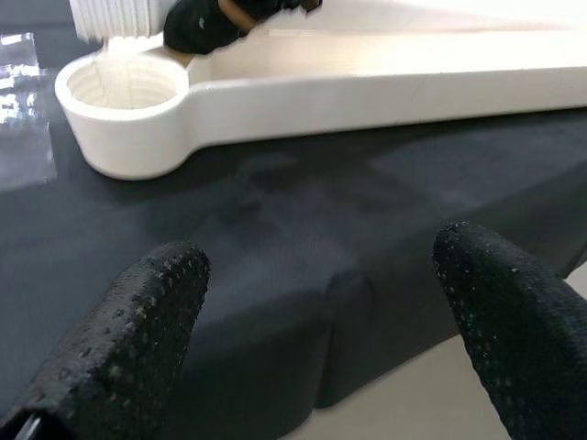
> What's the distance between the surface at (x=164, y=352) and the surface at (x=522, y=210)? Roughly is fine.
0.21 metres
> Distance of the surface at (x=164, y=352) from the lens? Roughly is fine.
0.07 metres
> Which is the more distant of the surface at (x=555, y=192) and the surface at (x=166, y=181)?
The surface at (x=555, y=192)
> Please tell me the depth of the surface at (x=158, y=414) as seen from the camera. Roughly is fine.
0.07 metres
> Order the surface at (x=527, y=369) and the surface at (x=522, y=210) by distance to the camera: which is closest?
The surface at (x=527, y=369)
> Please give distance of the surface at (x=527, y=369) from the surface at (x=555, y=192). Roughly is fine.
0.21 metres
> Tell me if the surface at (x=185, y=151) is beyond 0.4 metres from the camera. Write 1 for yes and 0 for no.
0
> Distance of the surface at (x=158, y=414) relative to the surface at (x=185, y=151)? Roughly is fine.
0.14 metres
